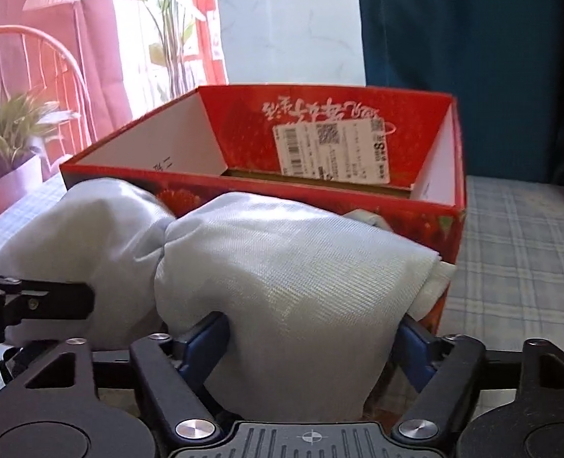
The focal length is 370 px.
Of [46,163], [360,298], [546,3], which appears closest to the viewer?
[360,298]

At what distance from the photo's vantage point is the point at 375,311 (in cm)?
11.8

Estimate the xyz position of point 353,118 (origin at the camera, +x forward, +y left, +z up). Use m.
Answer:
(0.395, -0.077, 0.120)

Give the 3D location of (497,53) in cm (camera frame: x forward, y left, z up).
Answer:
(38.3, -26.6, 22.3)

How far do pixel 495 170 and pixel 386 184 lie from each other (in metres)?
0.198

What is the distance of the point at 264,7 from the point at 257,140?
5.595ft

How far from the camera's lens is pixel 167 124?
404 millimetres

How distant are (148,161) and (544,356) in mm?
380

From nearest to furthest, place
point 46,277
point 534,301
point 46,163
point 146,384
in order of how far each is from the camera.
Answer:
point 146,384 < point 46,277 < point 534,301 < point 46,163

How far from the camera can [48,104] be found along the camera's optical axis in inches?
22.97

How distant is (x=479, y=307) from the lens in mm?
279

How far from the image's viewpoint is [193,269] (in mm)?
137

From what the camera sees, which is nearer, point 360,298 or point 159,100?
point 360,298

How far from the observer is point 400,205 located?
18.5 cm

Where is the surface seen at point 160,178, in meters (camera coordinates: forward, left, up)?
(0.239, 0.080, 0.033)

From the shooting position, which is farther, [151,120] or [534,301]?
[151,120]

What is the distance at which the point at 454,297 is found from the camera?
29.3cm

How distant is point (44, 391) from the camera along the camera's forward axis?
60 millimetres

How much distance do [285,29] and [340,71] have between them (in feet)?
1.263

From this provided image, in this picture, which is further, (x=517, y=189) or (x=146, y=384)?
(x=517, y=189)

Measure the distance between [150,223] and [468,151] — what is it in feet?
1.512

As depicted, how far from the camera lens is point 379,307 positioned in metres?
0.119

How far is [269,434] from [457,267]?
31.4 centimetres
